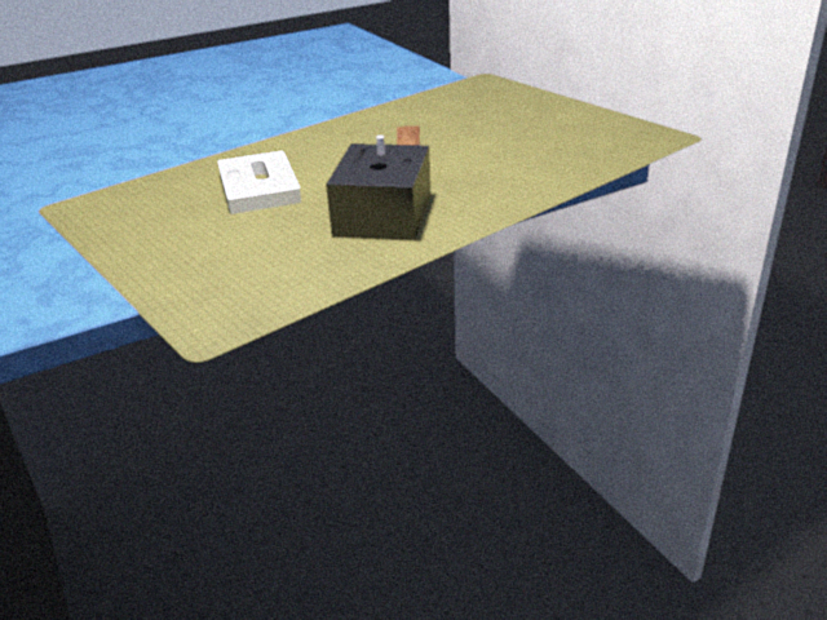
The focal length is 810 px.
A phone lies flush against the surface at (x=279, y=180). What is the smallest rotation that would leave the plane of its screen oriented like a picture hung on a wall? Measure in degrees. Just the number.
90

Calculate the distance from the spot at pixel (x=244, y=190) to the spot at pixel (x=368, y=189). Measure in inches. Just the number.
7

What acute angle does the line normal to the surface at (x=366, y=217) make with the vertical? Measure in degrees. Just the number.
90

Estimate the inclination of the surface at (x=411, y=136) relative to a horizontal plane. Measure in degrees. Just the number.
0

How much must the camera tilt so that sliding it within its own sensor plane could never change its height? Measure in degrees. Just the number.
57

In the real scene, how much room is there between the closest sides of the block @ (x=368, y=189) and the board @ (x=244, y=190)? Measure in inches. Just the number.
2

